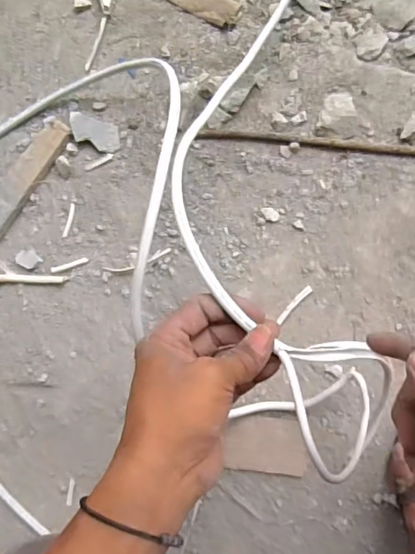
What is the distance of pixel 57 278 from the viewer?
0.589 metres

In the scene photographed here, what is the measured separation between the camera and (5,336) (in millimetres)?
604

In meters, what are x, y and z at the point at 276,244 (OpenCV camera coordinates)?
(0.075, -0.036, 0.549)

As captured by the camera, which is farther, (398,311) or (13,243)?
(13,243)

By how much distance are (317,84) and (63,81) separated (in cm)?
28.6

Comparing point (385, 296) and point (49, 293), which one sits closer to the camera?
point (385, 296)

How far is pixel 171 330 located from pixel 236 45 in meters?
0.349

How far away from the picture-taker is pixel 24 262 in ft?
1.959

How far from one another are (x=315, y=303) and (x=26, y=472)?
0.373 meters

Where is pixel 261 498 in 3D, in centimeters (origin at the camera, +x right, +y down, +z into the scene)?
(5.8, 23.5, 56.0)

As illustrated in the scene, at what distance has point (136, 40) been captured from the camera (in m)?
0.573

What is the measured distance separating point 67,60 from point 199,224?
0.242 m

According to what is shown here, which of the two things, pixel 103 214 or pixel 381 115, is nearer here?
pixel 381 115

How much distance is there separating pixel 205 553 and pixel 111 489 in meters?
0.317

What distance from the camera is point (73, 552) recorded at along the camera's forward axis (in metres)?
0.288

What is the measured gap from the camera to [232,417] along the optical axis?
551 mm

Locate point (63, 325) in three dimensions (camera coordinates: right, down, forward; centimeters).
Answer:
(-16.0, 5.3, 59.3)

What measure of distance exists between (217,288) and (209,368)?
2.68 inches

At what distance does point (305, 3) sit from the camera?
540mm

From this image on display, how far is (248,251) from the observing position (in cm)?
55.4

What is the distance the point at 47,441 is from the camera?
59.6 cm
